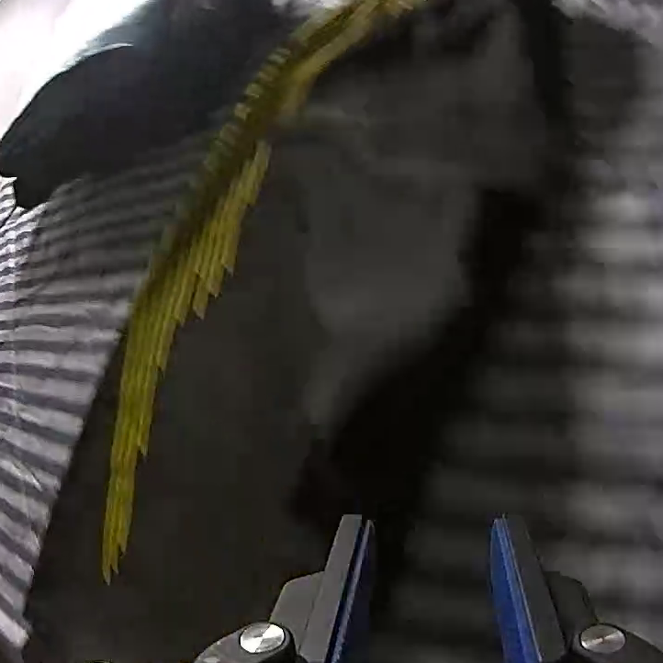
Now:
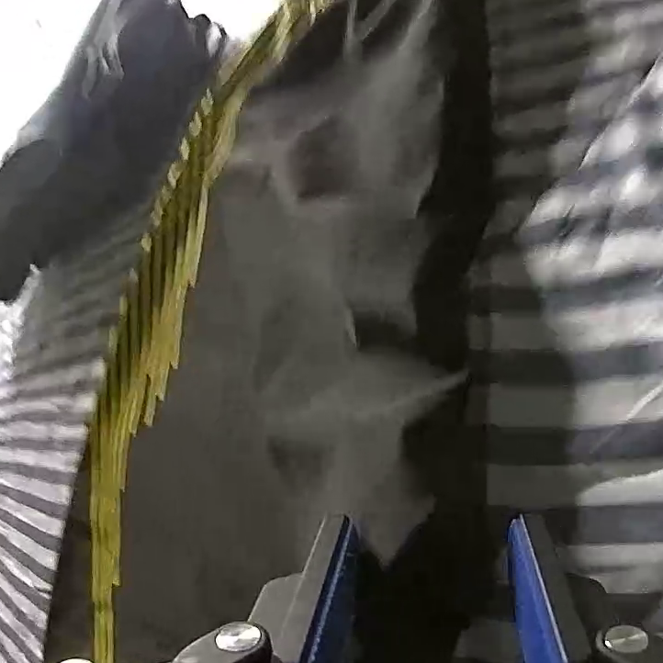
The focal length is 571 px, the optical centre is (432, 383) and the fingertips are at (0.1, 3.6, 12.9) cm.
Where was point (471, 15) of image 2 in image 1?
[546, 50]
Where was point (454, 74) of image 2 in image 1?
[527, 103]
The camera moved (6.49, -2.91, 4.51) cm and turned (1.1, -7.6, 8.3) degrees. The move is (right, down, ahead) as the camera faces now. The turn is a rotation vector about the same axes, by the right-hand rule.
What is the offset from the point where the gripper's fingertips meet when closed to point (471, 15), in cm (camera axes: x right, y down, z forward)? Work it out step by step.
Match in image 1: (546, 50)
Lens distortion: too large to triangulate
Estimated depth ≈ 20.5 cm
Right of the camera ≈ 1.7 cm
Down from the camera ≈ -15.6 cm
Offset = (right, down, depth) - fingertips = (1.7, -15.6, 20.5) - (0.1, 3.6, 12.9) = (1.6, -19.2, 7.6) cm
If I closed now, would that point be between the fingertips? no
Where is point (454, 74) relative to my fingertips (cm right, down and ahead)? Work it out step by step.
Match in image 1: (527, 103)
Lens distortion: too large to triangulate
Estimated depth ≈ 18.7 cm
Right of the camera ≈ 0.8 cm
Down from the camera ≈ -11.3 cm
Offset = (right, down, depth) - fingertips = (0.8, -11.3, 18.7) - (0.1, 3.6, 12.9) = (0.7, -14.9, 5.8) cm
If I closed now, would that point be between the fingertips? no
